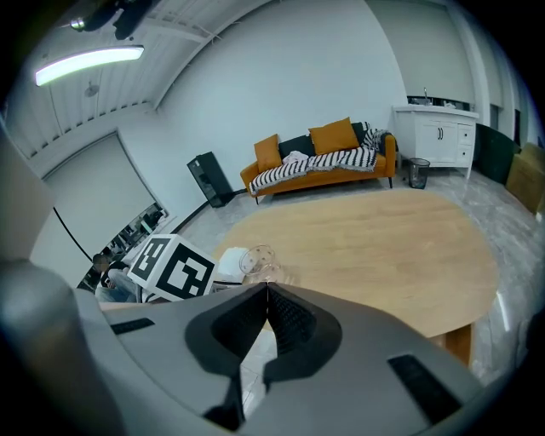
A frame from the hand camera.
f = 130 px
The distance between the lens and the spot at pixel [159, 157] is 2.0 m.
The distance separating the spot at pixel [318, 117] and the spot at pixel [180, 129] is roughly 2.5 m.
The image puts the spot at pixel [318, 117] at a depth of 1.3 m.
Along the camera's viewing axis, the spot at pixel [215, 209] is 2.5 m out.
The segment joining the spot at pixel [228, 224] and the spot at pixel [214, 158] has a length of 1.4 m.
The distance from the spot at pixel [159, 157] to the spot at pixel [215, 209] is 1.7 m.
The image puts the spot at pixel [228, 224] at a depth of 1.8 m.
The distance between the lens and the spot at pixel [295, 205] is 0.6 m.
